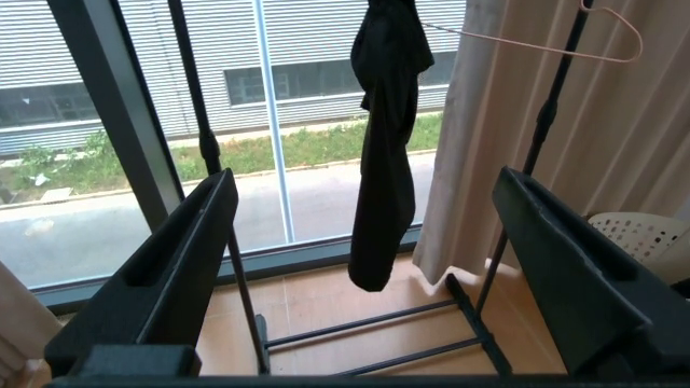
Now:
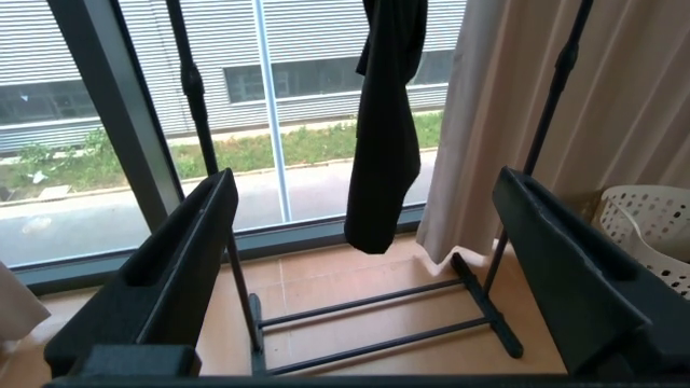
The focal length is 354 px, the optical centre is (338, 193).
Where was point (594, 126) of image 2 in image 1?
[583, 160]
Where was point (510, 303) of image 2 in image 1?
[501, 322]
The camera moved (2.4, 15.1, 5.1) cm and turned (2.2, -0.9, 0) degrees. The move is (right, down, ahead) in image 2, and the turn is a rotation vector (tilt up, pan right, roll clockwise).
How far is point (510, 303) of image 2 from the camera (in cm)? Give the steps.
In image 1: (501, 322)
Lens distortion: small
With the camera's turn undone = (501, 322) rotated by (-2.2, 0.9, 0) degrees = (510, 339)
Disparity in y = 339 - 303 = 36 px
Pixels from centre = 339 - 193 = 146 px
Depth = (focal length × move down - pixels from centre × move ahead) / disparity = (354 × 15.1 - 146 × 5.1) / 36 = (5345.4 - 744.6) / 36 = 4600.8 / 36 = 127.8 cm
